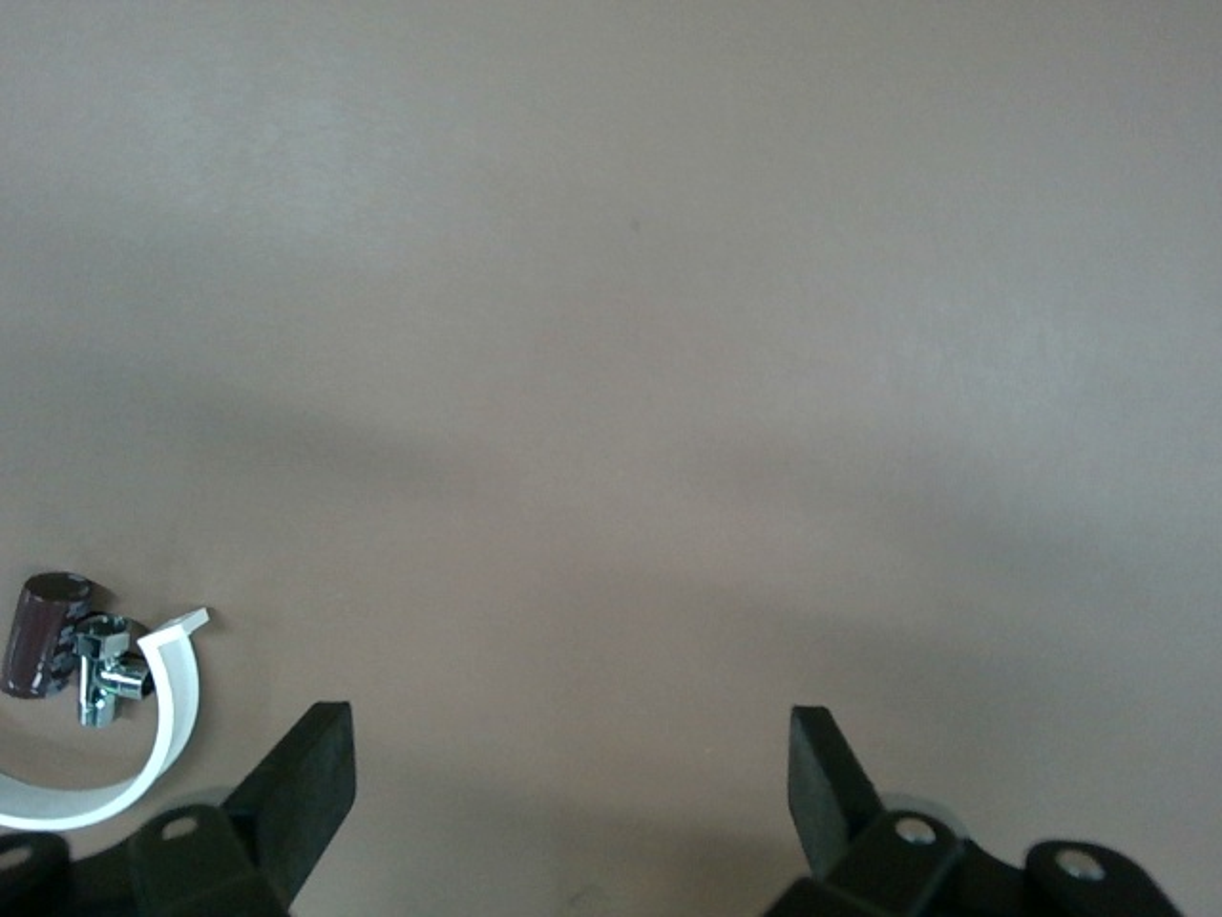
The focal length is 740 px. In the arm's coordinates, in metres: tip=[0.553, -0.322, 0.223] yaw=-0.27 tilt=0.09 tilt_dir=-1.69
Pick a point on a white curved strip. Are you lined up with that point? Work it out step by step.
White curved strip: pixel (58, 807)
Where the gripper would land: (591, 509)
Gap right in the image ≈ -0.303 m
Gap up in the image ≈ -0.167 m
Image right, in the arm's axes = (cos(yaw), sin(yaw)) = (cos(-0.27), sin(-0.27)) = (0.964, -0.267)
Image up, in the arm's axes = (-sin(yaw), cos(yaw)) = (0.267, 0.964)
Move = gap right × image right + gap up × image up = -0.303 × (0.964, -0.267) + (-0.167) × (0.267, 0.964) = (-0.337, -0.080) m
Target = tip + move = (0.553, -0.322) + (-0.337, -0.080) = (0.216, -0.402) m
Distance to move = √((-0.337)² + (-0.080)²) = 0.346 m
Lined up (within 0.02 m)? 0.346 ≥ 0.02, so no
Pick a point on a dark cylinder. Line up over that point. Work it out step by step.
Dark cylinder: pixel (52, 602)
Where the gripper would land: (591, 509)
Gap right in the image ≈ -0.278 m
Gap up in the image ≈ -0.042 m
Image right, in the arm's axes = (cos(yaw), sin(yaw)) = (cos(-0.27), sin(-0.27)) = (0.964, -0.267)
Image up, in the arm's axes = (-sin(yaw), cos(yaw)) = (0.267, 0.964)
Move = gap right × image right + gap up × image up = -0.278 × (0.964, -0.267) + (-0.042) × (0.267, 0.964) = (-0.279, 0.034) m
Target = tip + move = (0.553, -0.322) + (-0.279, 0.034) = (0.274, -0.288) m
Distance to move = √((-0.279)² + 0.034²) = 0.281 m
Lined up before the move (within 0.02 m)? 0.281 ≥ 0.02, so no
